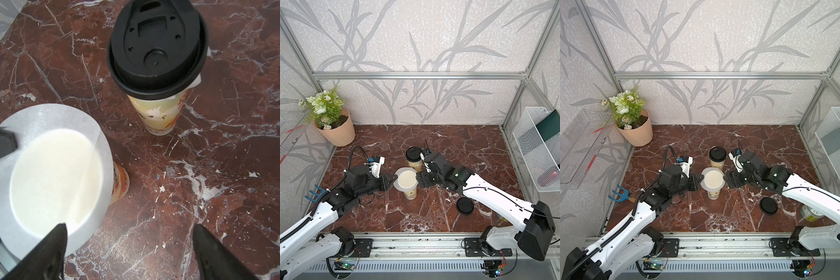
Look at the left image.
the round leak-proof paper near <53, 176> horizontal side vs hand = left
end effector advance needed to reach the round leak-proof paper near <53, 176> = 4.7 cm
